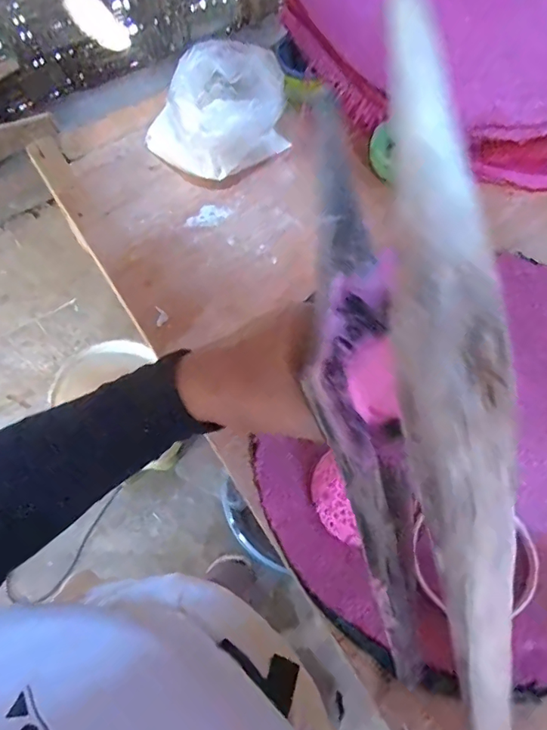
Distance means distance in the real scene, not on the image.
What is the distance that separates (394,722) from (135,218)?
0.465 metres

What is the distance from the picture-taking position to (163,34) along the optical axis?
0.685 meters

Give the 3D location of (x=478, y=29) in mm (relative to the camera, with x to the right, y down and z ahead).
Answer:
(234, -382, 538)

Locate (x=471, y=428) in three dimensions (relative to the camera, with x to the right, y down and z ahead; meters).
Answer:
(0.076, 0.024, 0.181)

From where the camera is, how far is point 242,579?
112.2cm

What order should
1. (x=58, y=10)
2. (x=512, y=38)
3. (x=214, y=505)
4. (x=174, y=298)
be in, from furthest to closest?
1. (x=214, y=505)
2. (x=58, y=10)
3. (x=512, y=38)
4. (x=174, y=298)

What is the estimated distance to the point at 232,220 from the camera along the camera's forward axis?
1.523 ft

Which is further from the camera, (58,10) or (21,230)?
(21,230)

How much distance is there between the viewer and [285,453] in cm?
37.1

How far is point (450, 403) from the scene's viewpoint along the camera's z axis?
0.178 m

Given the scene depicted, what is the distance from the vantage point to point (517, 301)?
0.421 metres

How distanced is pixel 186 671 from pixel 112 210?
0.396 m

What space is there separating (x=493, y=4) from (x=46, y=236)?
0.665 meters

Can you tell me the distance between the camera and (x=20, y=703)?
0.668ft

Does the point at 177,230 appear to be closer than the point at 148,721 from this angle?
No

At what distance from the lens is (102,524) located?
1223 mm

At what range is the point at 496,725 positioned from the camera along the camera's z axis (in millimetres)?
199

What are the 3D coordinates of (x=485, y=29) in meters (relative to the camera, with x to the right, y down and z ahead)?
(0.242, -0.383, 0.538)

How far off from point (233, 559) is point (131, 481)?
0.336m

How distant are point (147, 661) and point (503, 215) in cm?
47.9

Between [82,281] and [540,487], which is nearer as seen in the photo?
[540,487]

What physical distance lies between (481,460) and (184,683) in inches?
8.06

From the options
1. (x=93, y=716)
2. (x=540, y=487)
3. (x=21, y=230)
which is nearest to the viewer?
(x=93, y=716)
